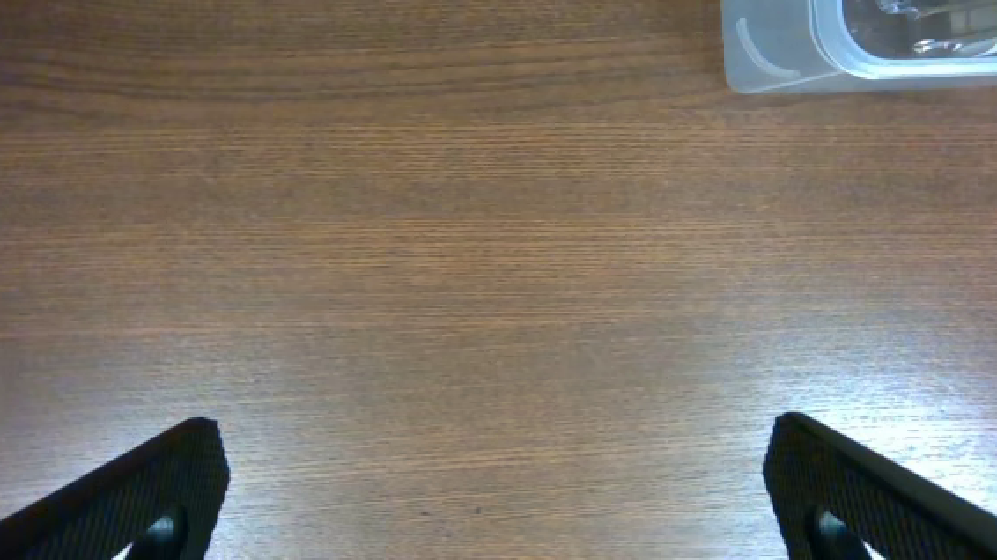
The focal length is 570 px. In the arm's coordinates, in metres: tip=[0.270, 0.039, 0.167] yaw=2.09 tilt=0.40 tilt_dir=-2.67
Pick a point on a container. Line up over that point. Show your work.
Container: pixel (860, 4)
Going straight down, the gripper lands at: (490, 293)
Offset right in the picture ~ 0.174 m
Offset up in the picture ~ 0.140 m
Picture right, in the arm's axes = (cos(yaw), sin(yaw)) = (cos(2.09), sin(2.09)) = (-0.496, 0.868)
Picture up, in the arm's axes = (-sin(yaw), cos(yaw)) = (-0.868, -0.496)
Move = offset right * picture right + offset up * picture up = 0.174 * (-0.496, 0.868) + 0.140 * (-0.868, -0.496) = (-0.208, 0.082) m
New position = tip + move = (0.270, 0.039) + (-0.208, 0.082) = (0.062, 0.121) m
Length of the move = sqrt((-0.208)**2 + 0.082**2) = 0.224 m
Lined up already (within 0.02 m)? 0.224 >= 0.02, so no
